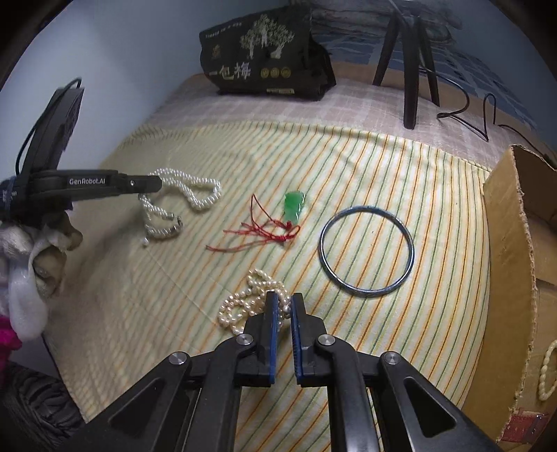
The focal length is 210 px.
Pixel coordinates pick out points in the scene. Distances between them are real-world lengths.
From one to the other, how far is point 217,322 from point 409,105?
1.000ft

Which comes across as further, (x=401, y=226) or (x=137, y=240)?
(x=137, y=240)

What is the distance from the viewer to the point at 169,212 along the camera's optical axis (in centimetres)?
20.7

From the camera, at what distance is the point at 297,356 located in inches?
2.91

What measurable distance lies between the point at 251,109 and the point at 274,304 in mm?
280

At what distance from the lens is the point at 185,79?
427 millimetres

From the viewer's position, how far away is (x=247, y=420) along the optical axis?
0.106 meters

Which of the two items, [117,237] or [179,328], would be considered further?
[117,237]

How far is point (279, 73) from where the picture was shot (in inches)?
9.10

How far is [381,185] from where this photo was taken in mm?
162

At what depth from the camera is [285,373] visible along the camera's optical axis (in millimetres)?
118

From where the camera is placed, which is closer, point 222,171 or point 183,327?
point 183,327

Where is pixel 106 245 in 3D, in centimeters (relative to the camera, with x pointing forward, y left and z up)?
(21.6, 23.1, -0.5)

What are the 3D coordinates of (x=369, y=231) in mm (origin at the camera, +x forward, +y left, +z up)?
(148, -66, 8)

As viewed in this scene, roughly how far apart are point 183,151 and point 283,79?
173 millimetres

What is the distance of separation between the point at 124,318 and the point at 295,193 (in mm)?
207

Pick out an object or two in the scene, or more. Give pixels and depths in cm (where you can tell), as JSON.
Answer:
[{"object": "thin blue bangle", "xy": [367, 250]}, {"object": "torn cardboard box", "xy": [508, 243]}, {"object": "pale bead string", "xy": [548, 372]}, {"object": "white pearl necklace", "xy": [195, 191]}, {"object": "tangled red cord", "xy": [268, 233]}, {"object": "striped cloth", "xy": [383, 174], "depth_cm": 16.6}]

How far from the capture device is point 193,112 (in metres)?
0.318
